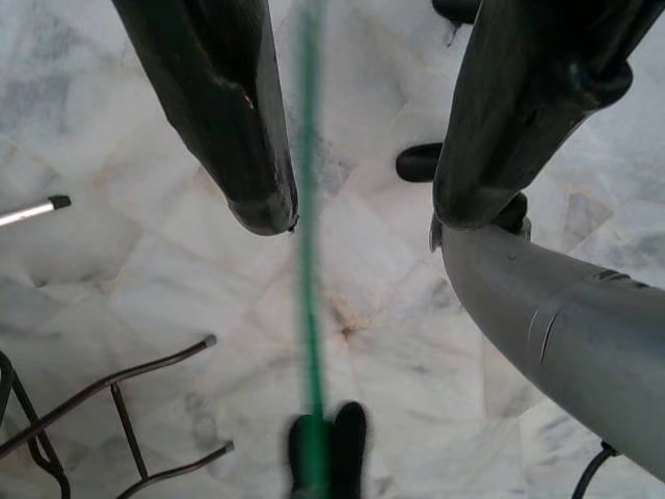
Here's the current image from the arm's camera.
How far apart, point to point, are the spot at pixel <613, 226> and the spot at pixel <647, 413>? Give it in millimeters. Digits only. Answer: 792
camera to the spot at pixel <128, 110> distance pls
Give it in millimeters. Digits only. Answer: 737
How far away from the viewer does the spot at pixel <647, 413> sit? Give it in millimeters. Digits only. Answer: 176
In terms of depth, which comes first from the camera: the spot at pixel <488, 386> or the spot at pixel <626, 358>? Answer: spot at pixel <626, 358>
Is the spot at pixel <613, 226> less than 1100 millimetres away from where the picture was taken? Answer: Yes
The spot at pixel <248, 444> — depth? Give it in millimeters. Digits only. Answer: 1138
Taking depth into account, what's the distance between the spot at pixel <128, 110> and the spot at pixel <220, 431>? Give it in millimeters. Digits only. Answer: 833
The spot at pixel <220, 431>: less than 500 millimetres from camera? Answer: No
